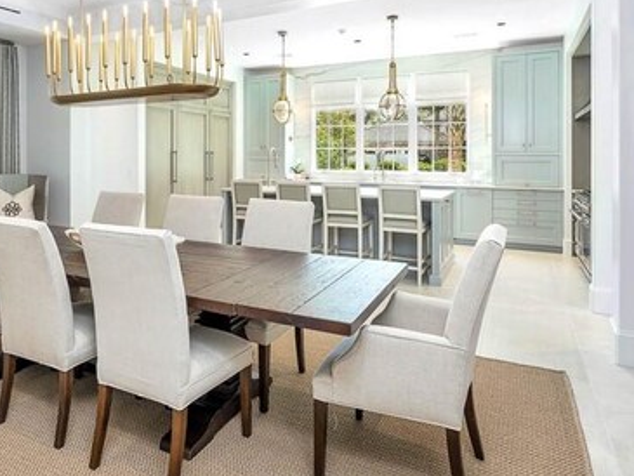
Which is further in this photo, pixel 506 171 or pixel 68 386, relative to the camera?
pixel 506 171

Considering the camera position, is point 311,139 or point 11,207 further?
point 311,139

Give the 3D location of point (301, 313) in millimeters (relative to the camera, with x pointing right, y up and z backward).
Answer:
(-64, -256, -1886)

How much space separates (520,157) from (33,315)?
6.50 metres

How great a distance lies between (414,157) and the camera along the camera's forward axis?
813cm

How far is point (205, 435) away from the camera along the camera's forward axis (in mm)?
2267

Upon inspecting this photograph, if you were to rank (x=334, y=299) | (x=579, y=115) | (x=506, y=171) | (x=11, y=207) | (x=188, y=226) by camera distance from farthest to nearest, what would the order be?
(x=506, y=171) → (x=579, y=115) → (x=11, y=207) → (x=188, y=226) → (x=334, y=299)

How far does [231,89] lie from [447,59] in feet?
10.6

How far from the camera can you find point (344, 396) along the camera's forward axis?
6.53ft

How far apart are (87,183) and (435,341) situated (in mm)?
4736

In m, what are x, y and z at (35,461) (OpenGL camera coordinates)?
(-1.12, -0.89, -2.05)

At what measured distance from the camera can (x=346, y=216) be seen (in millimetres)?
5476

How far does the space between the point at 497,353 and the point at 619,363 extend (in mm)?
624

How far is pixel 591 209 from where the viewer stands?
4.87m

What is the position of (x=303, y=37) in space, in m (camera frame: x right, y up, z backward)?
(-0.18, 2.47, -6.46)

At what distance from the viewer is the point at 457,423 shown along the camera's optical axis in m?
1.90

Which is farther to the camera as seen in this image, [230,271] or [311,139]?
[311,139]

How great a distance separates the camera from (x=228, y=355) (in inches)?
84.4

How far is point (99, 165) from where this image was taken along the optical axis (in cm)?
574

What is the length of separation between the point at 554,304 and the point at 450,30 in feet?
11.0

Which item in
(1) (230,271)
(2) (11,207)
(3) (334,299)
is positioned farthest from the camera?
(2) (11,207)

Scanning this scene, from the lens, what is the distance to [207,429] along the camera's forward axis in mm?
2290

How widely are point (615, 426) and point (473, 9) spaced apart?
4.20 metres
